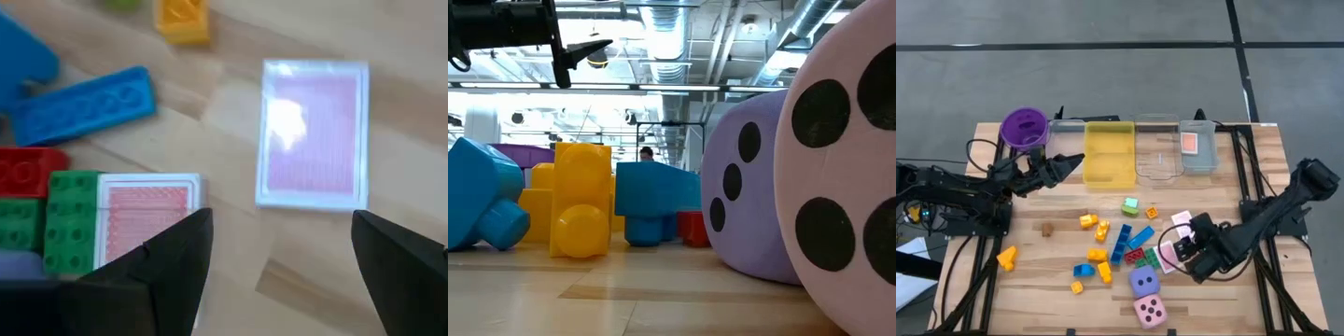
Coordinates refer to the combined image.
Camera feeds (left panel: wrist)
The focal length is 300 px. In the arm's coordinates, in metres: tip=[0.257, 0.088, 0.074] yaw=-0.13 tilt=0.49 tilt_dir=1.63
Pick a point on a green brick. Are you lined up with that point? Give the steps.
Green brick: at (52, 222)
Going straight down, the gripper lands at: (285, 214)
Gap right in the picture ≈ -0.145 m
Gap up in the picture ≈ -0.006 m
Picture right, in the arm's axes = (cos(yaw), sin(yaw)) = (cos(-0.13), sin(-0.13)) = (0.992, -0.130)
Picture up, in the arm's axes = (-sin(yaw), cos(yaw)) = (0.130, 0.992)
Move = gap right × picture right + gap up × picture up = -0.145 × (0.992, -0.130) + (-0.006) × (0.130, 0.992) = (-0.145, 0.013) m
New position = tip + move = (0.257, 0.088) + (-0.145, 0.013) = (0.112, 0.101) m
Length of the move = √((-0.145)² + 0.013²) = 0.146 m
Lined up (within 0.02 m)? 0.146 ≥ 0.02, so no
